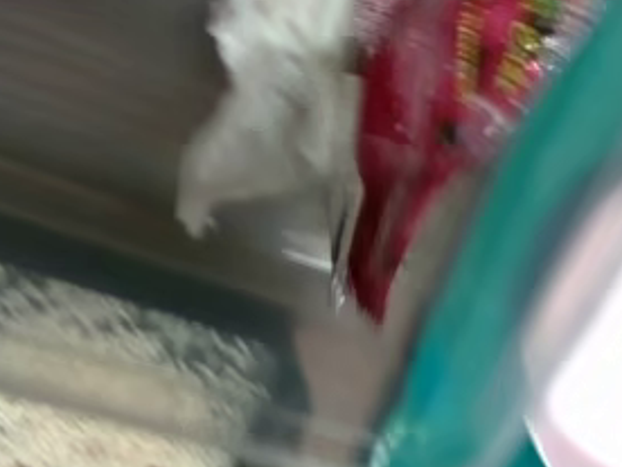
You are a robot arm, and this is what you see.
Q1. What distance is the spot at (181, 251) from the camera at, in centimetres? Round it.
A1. ~27 centimetres.

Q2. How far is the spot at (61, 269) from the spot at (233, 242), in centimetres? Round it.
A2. ~6 centimetres.

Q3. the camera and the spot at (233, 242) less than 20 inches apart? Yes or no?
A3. Yes.

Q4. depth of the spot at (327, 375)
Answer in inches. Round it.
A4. ~11 inches.

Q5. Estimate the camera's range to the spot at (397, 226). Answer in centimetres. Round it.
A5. ~22 centimetres.

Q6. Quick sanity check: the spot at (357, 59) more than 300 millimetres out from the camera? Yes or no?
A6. No.

